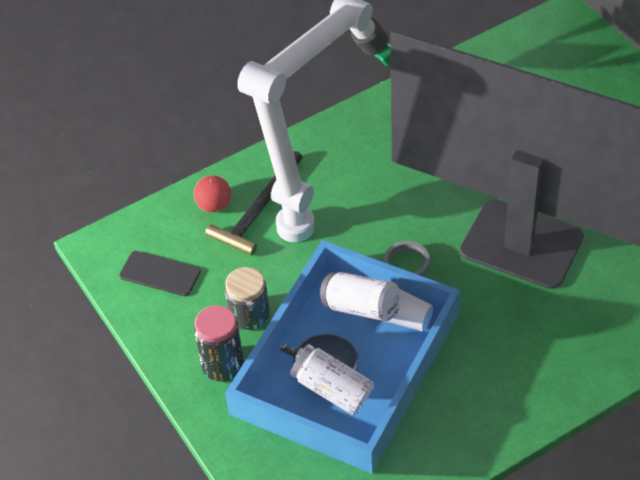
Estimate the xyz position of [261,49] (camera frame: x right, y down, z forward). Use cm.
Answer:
(-17.9, -58.2, 443.4)

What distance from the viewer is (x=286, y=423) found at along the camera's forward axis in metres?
2.672

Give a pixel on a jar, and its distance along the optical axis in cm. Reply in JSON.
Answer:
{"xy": [361, 296], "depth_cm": 274.2}

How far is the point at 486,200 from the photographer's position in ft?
10.028

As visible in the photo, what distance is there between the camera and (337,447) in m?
2.647

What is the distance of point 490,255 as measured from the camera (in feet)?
9.683

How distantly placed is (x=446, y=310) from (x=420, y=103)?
1.319 ft

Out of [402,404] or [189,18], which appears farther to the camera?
[189,18]

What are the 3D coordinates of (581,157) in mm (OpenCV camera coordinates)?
(486, -153, 2699)

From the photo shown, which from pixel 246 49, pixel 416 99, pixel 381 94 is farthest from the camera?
pixel 246 49

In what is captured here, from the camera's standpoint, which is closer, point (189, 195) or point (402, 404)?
point (402, 404)

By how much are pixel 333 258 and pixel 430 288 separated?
213 mm

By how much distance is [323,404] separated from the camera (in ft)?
9.036

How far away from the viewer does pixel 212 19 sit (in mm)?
4529

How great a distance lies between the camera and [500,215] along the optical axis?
9.896 feet

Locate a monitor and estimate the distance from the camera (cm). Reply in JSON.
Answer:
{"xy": [517, 154], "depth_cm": 275.9}

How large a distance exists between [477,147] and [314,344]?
496 millimetres

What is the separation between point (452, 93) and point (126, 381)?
53.86 inches

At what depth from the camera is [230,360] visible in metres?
2.749
